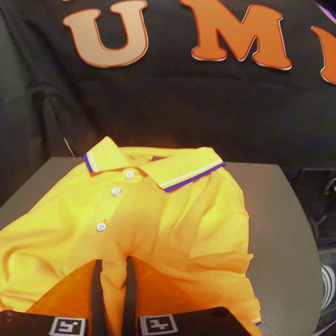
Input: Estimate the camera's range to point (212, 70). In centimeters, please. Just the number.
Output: 65.0
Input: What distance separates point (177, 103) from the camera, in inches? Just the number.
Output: 29.8
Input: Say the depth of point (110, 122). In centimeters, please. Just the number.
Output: 85.1
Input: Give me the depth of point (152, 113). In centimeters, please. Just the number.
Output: 79.9
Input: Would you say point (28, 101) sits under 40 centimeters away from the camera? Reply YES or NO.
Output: NO.
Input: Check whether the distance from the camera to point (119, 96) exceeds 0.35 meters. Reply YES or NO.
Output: YES.
